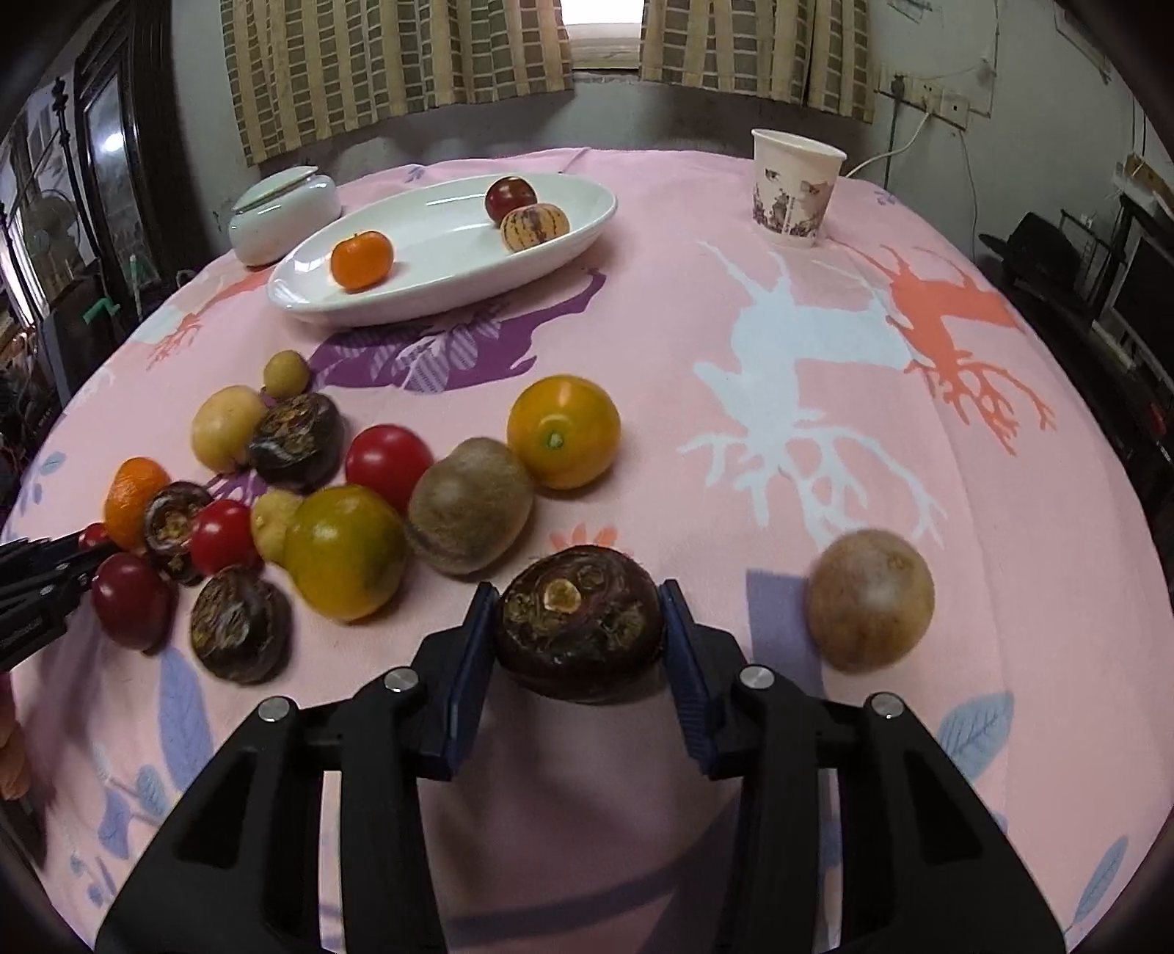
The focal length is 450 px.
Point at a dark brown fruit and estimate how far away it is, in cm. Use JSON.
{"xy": [580, 624], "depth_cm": 9.7}
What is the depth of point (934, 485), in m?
0.140
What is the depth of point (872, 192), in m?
0.383
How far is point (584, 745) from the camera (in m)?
0.103
